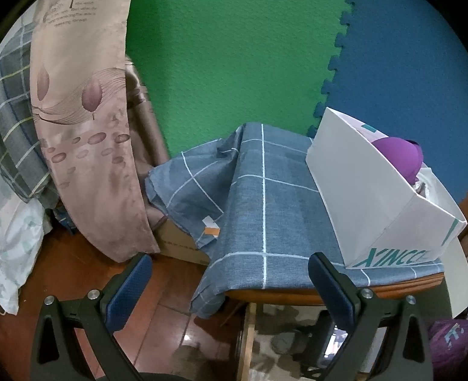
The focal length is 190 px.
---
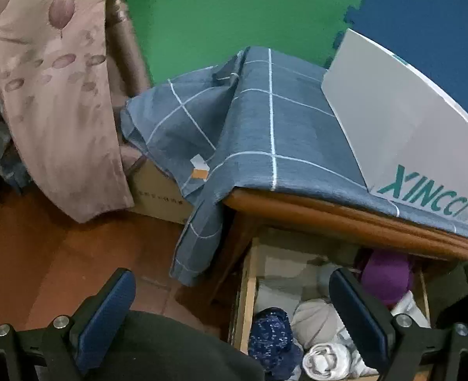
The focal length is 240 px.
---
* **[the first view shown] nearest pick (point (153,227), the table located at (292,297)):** table located at (292,297)
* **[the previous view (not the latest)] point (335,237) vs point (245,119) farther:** point (245,119)
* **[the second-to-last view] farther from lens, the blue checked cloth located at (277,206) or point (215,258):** blue checked cloth located at (277,206)
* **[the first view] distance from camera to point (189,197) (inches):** 17.6
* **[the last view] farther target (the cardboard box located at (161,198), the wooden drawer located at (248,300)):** cardboard box
